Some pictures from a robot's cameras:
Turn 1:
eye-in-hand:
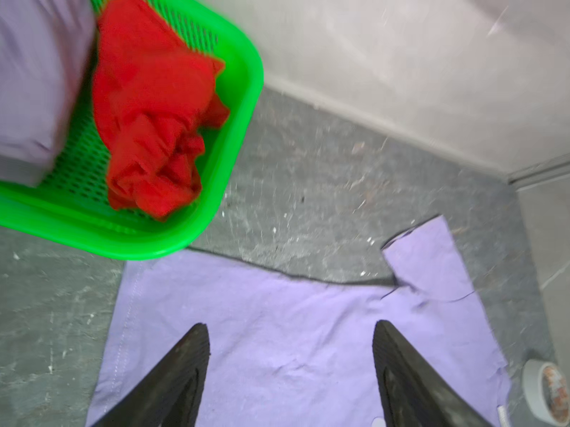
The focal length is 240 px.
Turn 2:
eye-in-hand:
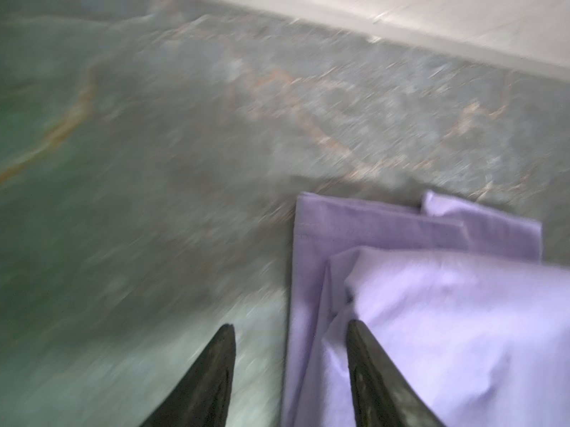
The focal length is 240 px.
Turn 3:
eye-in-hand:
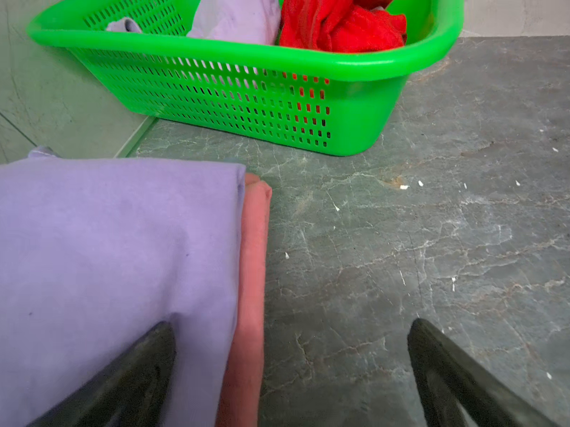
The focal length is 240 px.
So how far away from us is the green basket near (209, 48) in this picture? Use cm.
14.7 cm

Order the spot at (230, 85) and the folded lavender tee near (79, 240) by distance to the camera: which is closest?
the folded lavender tee near (79, 240)

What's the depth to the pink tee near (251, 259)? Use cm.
11.7 cm

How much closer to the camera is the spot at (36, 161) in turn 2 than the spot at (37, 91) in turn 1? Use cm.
12.5 cm

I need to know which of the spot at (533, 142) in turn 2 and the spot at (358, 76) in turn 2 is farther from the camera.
the spot at (533, 142) in turn 2

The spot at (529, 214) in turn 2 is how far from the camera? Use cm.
20.8 cm

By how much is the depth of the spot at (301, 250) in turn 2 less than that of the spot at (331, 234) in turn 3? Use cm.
4.0 cm

